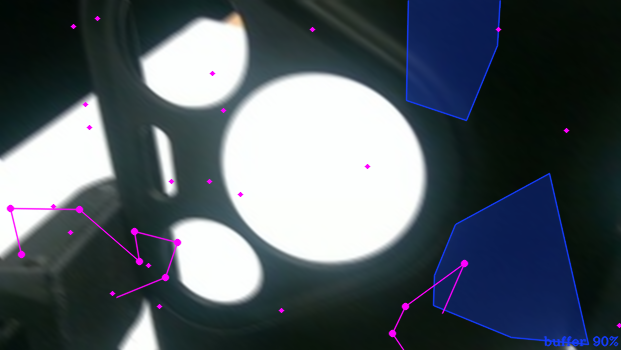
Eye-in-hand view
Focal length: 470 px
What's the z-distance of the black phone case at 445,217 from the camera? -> 72mm
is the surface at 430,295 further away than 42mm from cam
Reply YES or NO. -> YES
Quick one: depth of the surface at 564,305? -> 77mm
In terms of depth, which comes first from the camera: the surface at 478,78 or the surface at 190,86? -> the surface at 478,78
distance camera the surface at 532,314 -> 78mm
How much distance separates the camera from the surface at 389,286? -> 76mm
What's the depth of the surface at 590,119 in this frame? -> 65mm
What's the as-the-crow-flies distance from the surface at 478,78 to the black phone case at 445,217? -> 21mm
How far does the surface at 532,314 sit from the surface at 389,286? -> 25mm
